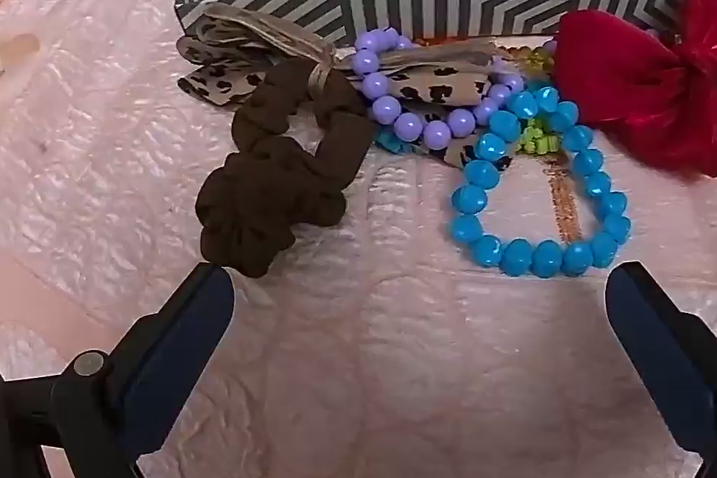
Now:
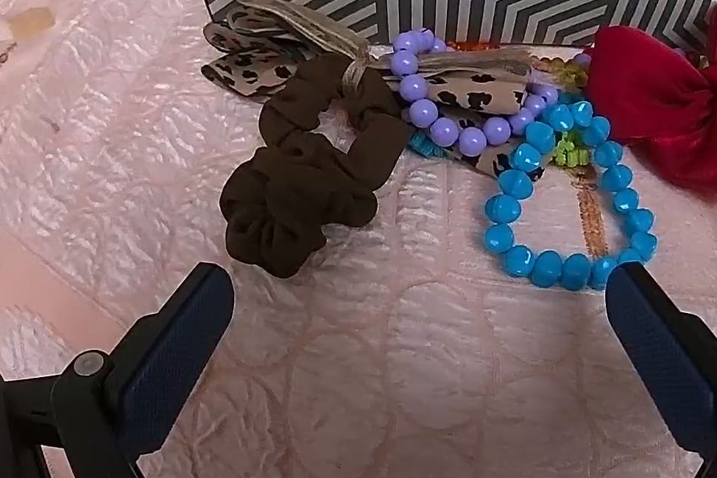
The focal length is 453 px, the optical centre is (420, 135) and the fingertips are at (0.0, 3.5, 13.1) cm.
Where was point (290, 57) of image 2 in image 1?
[259, 65]
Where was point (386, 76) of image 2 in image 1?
[350, 77]
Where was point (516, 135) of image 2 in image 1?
[480, 125]
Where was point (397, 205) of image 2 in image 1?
[367, 202]
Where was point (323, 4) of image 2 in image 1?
[289, 10]
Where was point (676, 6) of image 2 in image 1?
out of view
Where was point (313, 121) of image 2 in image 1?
[283, 125]
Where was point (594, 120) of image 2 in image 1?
[560, 105]
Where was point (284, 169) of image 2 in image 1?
[253, 173]
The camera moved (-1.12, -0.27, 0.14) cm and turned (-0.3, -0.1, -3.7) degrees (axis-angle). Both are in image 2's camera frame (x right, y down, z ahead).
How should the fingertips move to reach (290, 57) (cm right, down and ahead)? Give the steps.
Match in image 1: (259, 65)
Lens distortion: too large to triangulate
Depth ≈ 17.4 cm
Right of the camera ≈ -5.2 cm
Down from the camera ≈ -3.1 cm
Offset = (right, down, depth) - fingertips = (-5.2, -3.1, 17.4) - (0.0, 3.5, 13.1) = (-5.2, -6.6, 4.3) cm
Would the fingertips close on that exact spot? no
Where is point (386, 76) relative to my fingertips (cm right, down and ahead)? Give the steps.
Match in image 1: (350, 77)
Lens distortion: small
Corrected for the turn = (350, 77) rotated by (0.3, 0.1, 3.7) degrees = (355, 70)
Parallax in x = 355 - 386 = -31 px
Pixels from centre = 355 - 420 = -65 px
Depth = (focal length × move right - pixels from centre × move ahead) / parallax = (453 × (-1.12) - (-65) × 0.14) / (-31) = (-507.36 - (-9.1)) / (-31) = -498.26 / (-31) = 16.1 cm
Right of the camera = (x - centre x) × depth / focal length = (386 - 420) × 16.1 / 453 = -1.2 cm
Down from the camera = (y - centre y) × depth / focal length = (76 - 135) × 16.1 / 453 = -2.1 cm
Offset = (right, down, depth) - fingertips = (-1.2, -2.1, 16.1) - (0.0, 3.5, 13.1) = (-1.2, -5.6, 3.0) cm
Would the fingertips close on that exact spot? no
